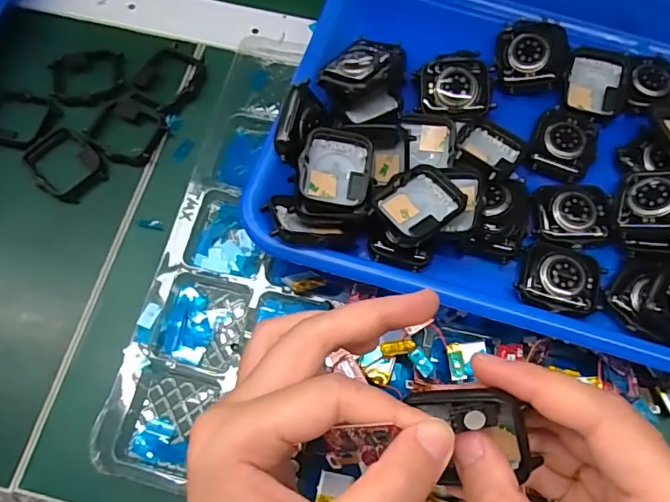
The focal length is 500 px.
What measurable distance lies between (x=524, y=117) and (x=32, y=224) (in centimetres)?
29.8

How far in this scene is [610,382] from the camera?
9.64 inches

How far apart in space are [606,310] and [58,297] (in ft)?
0.992

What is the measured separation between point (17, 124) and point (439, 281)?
28.4cm

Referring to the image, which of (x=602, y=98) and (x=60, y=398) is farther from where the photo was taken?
(x=602, y=98)

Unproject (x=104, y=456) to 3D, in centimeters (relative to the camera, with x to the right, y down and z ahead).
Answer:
(-11.4, 10.3, 24.9)

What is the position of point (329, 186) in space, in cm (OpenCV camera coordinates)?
(-0.2, -3.4, 27.5)

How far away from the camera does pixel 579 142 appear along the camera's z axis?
11.54 inches

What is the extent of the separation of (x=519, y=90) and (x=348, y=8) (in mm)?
118

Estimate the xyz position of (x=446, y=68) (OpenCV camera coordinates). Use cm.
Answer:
(6.6, -10.6, 30.4)

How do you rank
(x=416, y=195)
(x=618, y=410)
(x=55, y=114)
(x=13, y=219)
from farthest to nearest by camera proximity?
(x=55, y=114) → (x=13, y=219) → (x=416, y=195) → (x=618, y=410)

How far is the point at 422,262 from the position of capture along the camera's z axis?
0.897ft

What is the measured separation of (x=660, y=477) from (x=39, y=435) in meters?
0.287

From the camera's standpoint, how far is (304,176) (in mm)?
268

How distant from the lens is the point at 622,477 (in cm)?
13.5

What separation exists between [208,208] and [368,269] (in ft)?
0.356

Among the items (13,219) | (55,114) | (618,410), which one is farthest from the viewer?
(55,114)

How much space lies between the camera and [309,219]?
27.5cm

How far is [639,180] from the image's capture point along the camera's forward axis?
0.275 m

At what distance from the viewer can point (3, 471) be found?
0.259m

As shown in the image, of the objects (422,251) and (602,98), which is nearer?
(422,251)

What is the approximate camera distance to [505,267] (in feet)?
0.913

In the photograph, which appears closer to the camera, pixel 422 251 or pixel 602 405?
pixel 602 405
